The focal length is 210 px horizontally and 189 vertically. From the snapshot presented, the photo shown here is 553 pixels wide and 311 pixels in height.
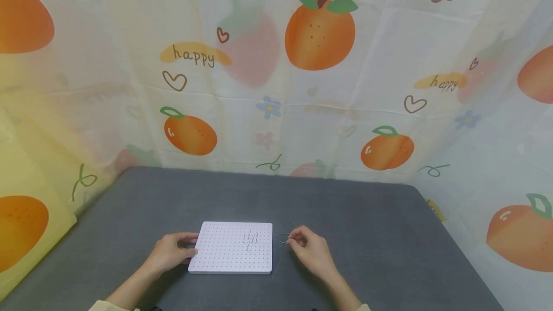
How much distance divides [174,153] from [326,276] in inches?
22.97

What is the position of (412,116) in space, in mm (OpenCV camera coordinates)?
(365, -120, 583)

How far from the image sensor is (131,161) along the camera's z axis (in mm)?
701

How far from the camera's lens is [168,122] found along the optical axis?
1.973ft

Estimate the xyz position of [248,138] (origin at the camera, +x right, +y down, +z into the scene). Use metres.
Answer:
(-0.100, -0.058, 0.629)

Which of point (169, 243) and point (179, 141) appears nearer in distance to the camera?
point (169, 243)

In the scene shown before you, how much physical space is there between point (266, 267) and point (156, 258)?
8.79 inches

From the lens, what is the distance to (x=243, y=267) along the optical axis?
464 mm

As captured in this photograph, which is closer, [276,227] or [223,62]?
[223,62]

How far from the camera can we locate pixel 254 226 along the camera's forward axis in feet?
1.788

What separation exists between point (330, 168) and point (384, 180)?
0.203 metres

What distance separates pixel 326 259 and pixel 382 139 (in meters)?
0.424

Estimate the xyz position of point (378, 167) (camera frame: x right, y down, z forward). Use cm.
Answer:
(32.7, 4.4, 70.8)

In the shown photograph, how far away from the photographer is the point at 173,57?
1.534ft

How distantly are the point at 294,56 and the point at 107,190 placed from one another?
685 millimetres

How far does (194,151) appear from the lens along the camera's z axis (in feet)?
2.192

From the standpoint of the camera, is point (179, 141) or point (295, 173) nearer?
point (179, 141)

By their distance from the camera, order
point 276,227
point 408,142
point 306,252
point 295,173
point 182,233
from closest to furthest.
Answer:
point 306,252, point 182,233, point 276,227, point 408,142, point 295,173

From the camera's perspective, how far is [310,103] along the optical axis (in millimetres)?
557

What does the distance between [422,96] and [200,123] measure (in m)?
0.598

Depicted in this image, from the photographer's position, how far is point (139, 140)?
650 mm

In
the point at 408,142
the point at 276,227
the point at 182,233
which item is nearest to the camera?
the point at 182,233

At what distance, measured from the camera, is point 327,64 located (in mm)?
488
